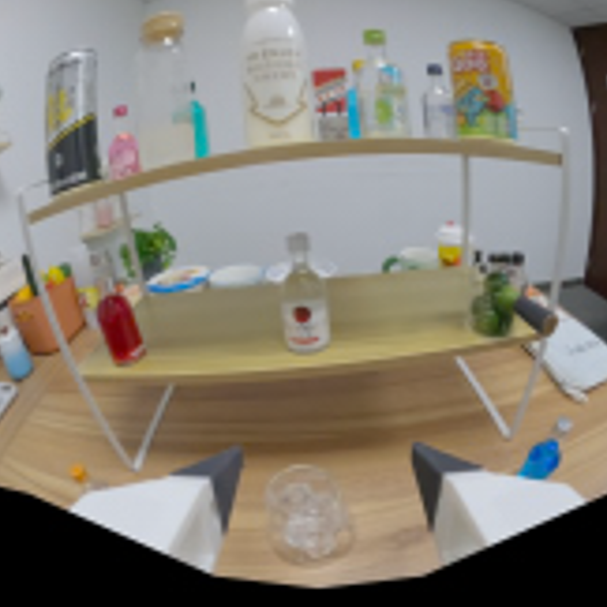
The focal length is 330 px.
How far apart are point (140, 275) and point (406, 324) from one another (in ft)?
1.224

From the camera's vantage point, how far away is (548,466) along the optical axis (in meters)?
0.223

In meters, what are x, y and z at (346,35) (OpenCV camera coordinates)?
(0.248, -1.688, 1.525)

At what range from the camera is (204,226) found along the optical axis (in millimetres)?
2044

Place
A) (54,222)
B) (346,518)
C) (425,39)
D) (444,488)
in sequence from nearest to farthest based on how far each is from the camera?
(444,488) < (346,518) < (54,222) < (425,39)

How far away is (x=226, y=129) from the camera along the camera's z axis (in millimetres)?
1790

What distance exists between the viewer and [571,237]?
6.809 feet

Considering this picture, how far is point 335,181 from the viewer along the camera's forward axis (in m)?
1.932

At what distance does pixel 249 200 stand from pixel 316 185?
0.434 metres

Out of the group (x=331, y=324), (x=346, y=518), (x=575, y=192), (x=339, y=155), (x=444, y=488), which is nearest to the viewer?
(x=444, y=488)

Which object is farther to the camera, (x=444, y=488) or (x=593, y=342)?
(x=593, y=342)

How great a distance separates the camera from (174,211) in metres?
1.995

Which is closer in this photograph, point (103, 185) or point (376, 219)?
point (103, 185)

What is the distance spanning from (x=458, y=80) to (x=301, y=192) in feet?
6.052

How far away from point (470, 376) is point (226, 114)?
77.82 inches

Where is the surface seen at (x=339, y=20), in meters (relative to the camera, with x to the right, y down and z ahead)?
(0.200, -1.800, 1.475)

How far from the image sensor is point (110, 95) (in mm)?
1295

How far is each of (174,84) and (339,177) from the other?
1.861 metres

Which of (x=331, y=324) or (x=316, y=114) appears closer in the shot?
(x=331, y=324)

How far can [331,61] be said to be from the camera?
1.610 meters

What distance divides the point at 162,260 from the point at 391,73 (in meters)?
1.423

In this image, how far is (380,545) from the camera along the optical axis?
242 millimetres

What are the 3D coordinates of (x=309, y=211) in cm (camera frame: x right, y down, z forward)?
(3.2, -57.9, 201.2)
